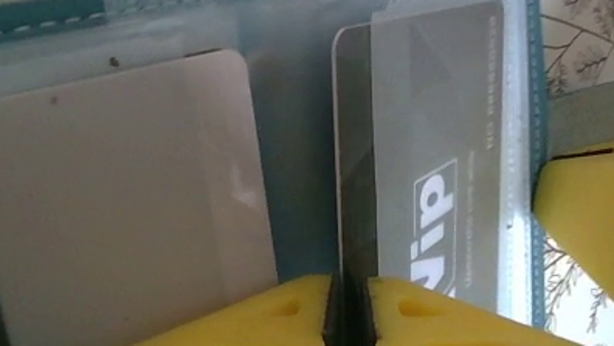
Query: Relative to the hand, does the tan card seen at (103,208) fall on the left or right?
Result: left
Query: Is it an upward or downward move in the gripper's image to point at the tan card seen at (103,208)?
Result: up
